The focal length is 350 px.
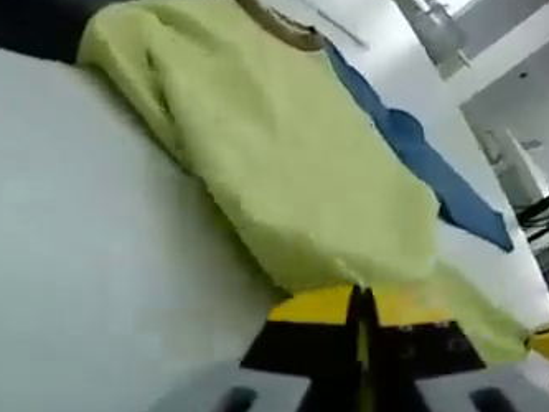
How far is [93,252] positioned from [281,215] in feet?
0.307

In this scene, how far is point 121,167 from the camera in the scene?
5.86 inches

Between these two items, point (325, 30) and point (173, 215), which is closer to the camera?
point (173, 215)

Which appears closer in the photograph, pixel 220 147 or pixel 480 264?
pixel 220 147

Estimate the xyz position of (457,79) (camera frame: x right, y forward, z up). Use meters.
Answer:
(2.246, 3.664, 1.538)

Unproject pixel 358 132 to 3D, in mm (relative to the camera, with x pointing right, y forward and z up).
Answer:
(75, 301, 66)

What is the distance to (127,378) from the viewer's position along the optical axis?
11.1 centimetres

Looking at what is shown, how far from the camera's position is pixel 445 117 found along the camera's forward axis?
0.599 metres

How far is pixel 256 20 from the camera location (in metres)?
0.275

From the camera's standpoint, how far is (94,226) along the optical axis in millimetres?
130

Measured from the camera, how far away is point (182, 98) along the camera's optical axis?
173 millimetres

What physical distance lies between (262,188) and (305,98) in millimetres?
124

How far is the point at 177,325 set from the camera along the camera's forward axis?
0.134 meters

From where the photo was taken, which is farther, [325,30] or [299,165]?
[325,30]

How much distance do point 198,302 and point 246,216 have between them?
46 mm

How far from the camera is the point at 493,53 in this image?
3297 mm

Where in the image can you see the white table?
(0,216)

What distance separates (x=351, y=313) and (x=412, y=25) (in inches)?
117.03
